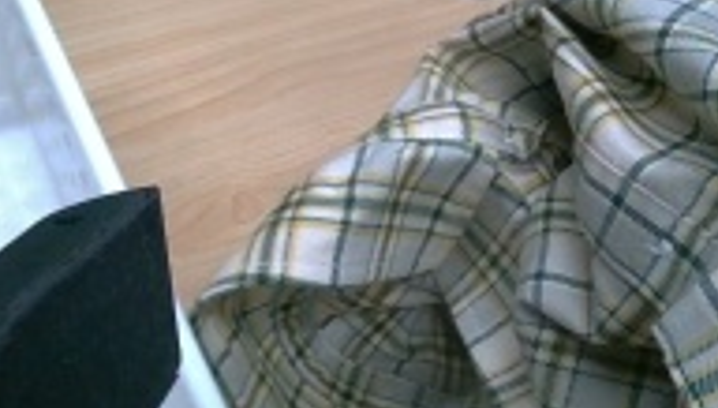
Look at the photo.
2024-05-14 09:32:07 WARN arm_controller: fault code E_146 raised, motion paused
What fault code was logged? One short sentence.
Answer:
The logged fault code was E_146.
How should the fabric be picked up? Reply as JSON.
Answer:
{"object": "crumpled plaid fabric", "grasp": "pinch a raised fold", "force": "gentle but firm", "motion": "lift slowly so it can unfold without snagging"}
How far from the spot at pixel <416, 121> is the cloth located at <600, 290>, in inches? Answer in a sentence.
Answer:
The spot at pixel <416, 121> lies at a distance from the cloth located at <600, 290> of about 2.7 inches.
Check whether the distance from the camera to the cloth located at <600, 290> is below 10 inches. Reply YES or NO.
Answer:
YES
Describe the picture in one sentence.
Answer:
A crumpled plaid cloth lies on a light wood-grain surface, with a white-edged object at the left and a black gripper part in the lower left corner.
How distant is the spot at pixel <200, 72> from the spot at pixel <454, 320>, in inches? Answer in a sentence.
Answer:
The distance separating the spot at pixel <454, 320> and the spot at pixel <200, 72> is roughly 6.8 inches.
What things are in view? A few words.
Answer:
Plaid cloth, wooden surface, white-edged object, black gripper part
